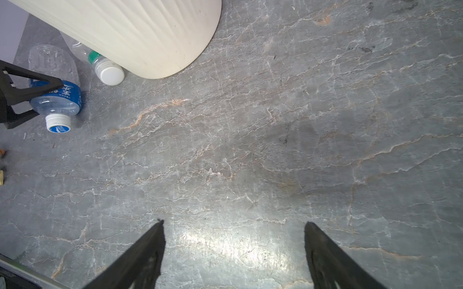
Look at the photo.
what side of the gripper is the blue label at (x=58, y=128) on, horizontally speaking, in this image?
Left.
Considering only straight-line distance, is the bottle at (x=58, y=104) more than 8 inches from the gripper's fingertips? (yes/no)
Yes.
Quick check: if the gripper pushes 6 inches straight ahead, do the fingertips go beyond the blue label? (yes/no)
No.
